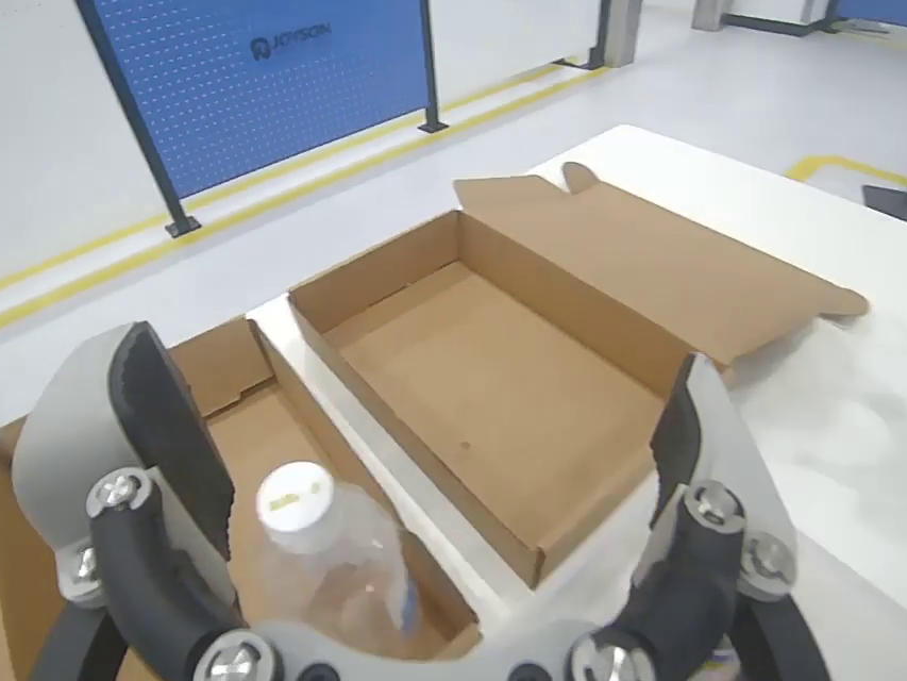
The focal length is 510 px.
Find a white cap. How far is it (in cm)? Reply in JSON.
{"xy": [294, 499], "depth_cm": 19.2}
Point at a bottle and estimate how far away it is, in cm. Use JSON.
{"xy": [332, 562], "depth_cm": 19.9}
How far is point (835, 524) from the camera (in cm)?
34.8
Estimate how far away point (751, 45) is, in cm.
356.3
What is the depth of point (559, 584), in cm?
33.5
